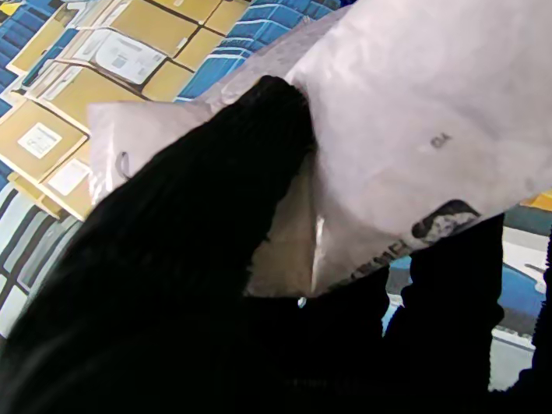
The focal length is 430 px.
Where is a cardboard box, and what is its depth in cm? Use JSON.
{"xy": [205, 40], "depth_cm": 39.4}
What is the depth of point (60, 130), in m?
0.378
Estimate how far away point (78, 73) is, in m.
0.402
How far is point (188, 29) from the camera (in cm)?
40.4
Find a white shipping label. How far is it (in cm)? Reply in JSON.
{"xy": [74, 172], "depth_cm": 35.8}
